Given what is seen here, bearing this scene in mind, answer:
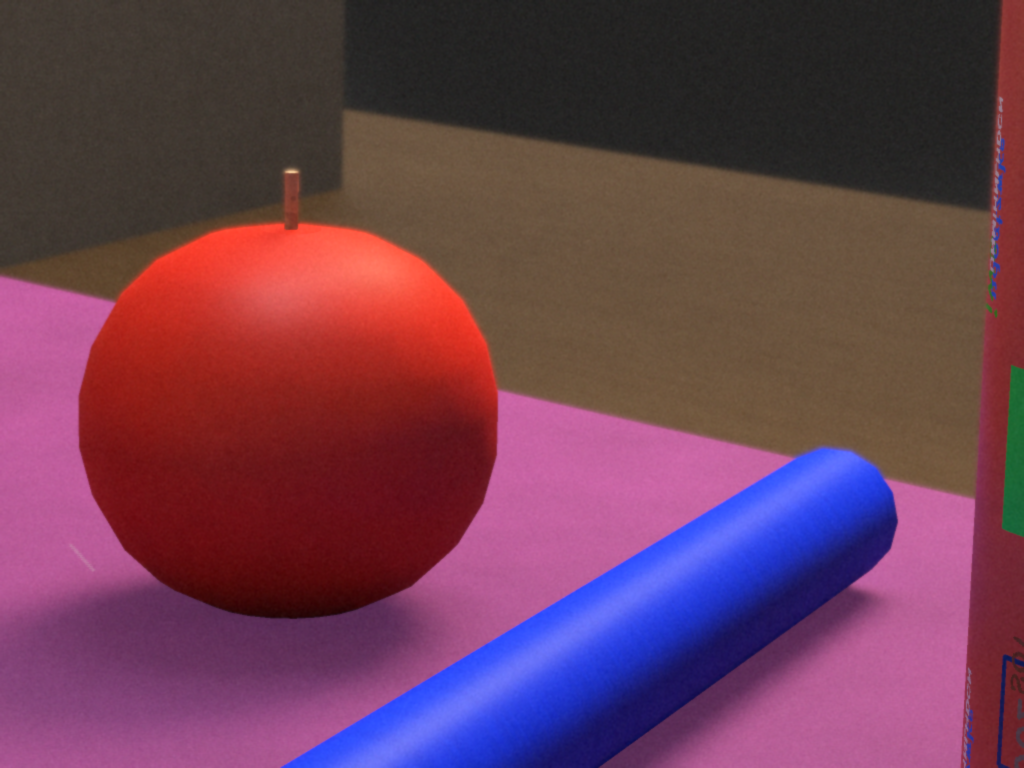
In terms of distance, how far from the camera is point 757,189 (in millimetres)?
6054

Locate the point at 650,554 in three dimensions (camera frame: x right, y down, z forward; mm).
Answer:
(23, 28, 545)

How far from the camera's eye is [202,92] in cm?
555.4

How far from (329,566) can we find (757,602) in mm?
74

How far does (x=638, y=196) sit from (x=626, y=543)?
17.455 feet

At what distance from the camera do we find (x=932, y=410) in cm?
435.2

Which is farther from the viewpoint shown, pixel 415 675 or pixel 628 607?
pixel 415 675

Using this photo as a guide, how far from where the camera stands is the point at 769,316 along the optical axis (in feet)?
16.17

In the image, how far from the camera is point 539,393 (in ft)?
14.43

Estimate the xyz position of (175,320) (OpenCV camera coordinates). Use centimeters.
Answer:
(-5.7, -1.1, 56.5)

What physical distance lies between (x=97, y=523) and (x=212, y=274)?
0.10 metres

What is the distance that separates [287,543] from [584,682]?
3.37 inches

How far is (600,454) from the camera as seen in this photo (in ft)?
2.35

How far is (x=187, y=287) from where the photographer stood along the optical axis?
56.9 cm

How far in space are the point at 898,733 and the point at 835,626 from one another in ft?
0.19

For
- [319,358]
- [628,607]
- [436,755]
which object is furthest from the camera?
[319,358]

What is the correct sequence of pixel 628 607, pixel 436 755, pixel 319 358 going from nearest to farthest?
pixel 436 755 < pixel 628 607 < pixel 319 358

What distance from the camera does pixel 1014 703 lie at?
0.48m

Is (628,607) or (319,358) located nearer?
(628,607)

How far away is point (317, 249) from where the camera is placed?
57.5 centimetres

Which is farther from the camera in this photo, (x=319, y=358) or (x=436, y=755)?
(x=319, y=358)

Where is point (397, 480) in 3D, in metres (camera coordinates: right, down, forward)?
(-0.019, 0.016, 0.564)

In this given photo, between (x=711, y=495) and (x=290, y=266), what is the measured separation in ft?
0.48
